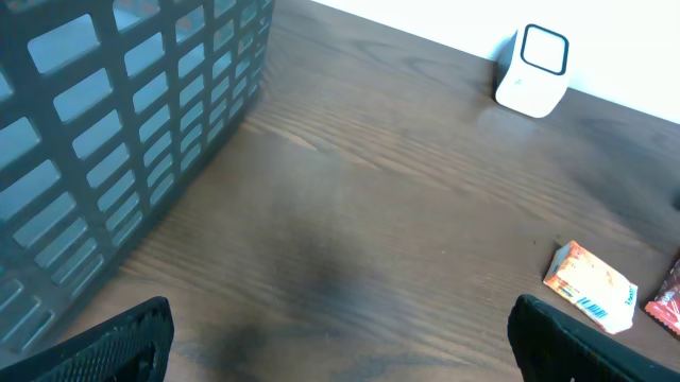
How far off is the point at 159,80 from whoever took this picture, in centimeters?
18.0cm from the camera.
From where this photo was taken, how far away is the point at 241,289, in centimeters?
That's 26.9cm.
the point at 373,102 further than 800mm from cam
No.
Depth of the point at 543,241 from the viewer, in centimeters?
37.8cm.
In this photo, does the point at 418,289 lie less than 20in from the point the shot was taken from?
Yes.
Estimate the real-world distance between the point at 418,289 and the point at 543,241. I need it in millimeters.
172mm
